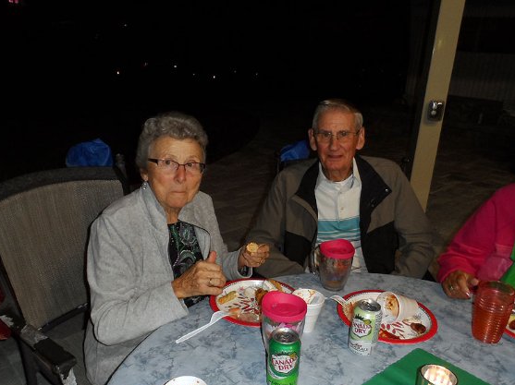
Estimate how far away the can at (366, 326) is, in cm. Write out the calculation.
Endpoints: (369, 298), (360, 354)
Physical size ~ 13.3 cm
Size in pixels = sqrt((369 - 360)**2 + (354 - 298)**2) = 57 px
Focal length ~ 410 px
Distance = focal length * physical size / size in pixels = 410 * 13.3 / 57 = 95.7 cm
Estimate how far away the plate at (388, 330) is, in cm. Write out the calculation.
Endpoints: (332, 298), (436, 332)
Physical size ~ 29.9 cm
Size in pixels = sqrt((436 - 332)**2 + (332 - 298)**2) = 109 px
Distance = focal length * physical size / size in pixels = 410 * 29.9 / 109 = 112.5 cm
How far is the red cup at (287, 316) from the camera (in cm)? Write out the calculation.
Endpoints: (267, 292), (267, 349)
Physical size ~ 13.0 cm
Size in pixels = 349 - 292 = 57 px
Distance = focal length * physical size / size in pixels = 410 * 13.0 / 57 = 93.5 cm
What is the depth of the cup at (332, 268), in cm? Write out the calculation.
Endpoints: (334, 239), (334, 291)
Physical size ~ 15.8 cm
Size in pixels = 291 - 239 = 52 px
Distance = focal length * physical size / size in pixels = 410 * 15.8 / 52 = 124.6 cm
